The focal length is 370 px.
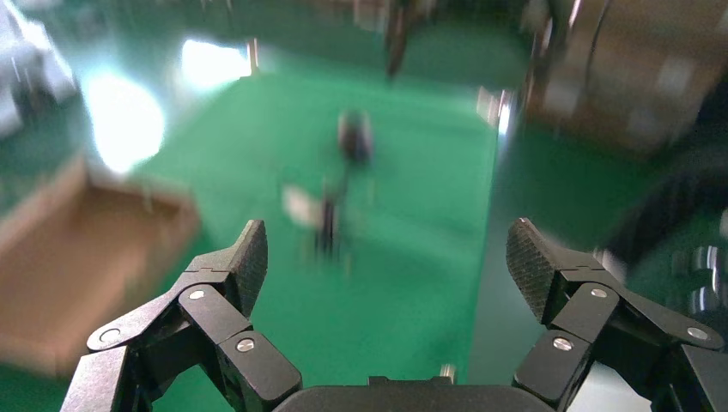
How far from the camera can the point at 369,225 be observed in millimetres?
506

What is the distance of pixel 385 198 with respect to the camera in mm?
532
